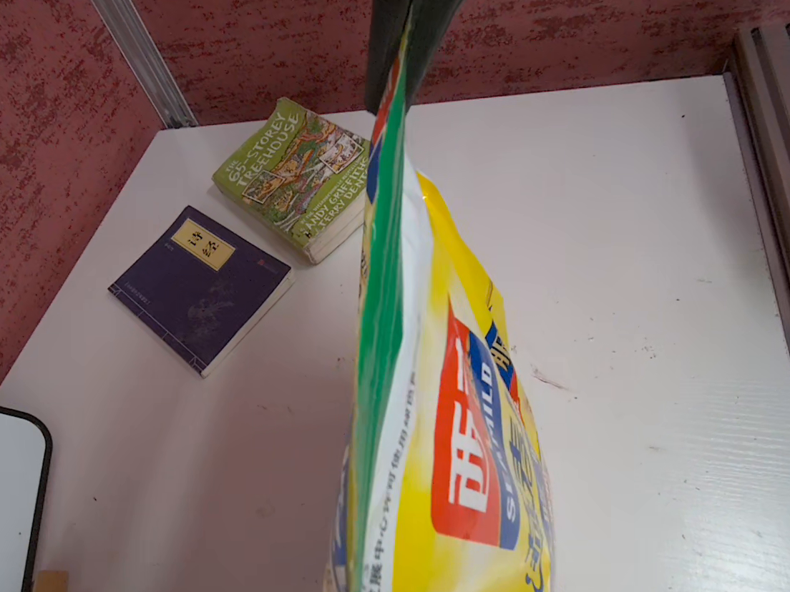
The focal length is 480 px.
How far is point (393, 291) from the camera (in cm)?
11.0
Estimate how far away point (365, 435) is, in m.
0.093
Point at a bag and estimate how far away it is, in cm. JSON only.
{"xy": [460, 441], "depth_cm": 13.4}
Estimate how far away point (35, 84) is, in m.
0.556
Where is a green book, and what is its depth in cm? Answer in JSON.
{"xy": [295, 175], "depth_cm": 52.9}
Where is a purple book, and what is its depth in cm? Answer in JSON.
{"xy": [203, 287], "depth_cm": 50.3}
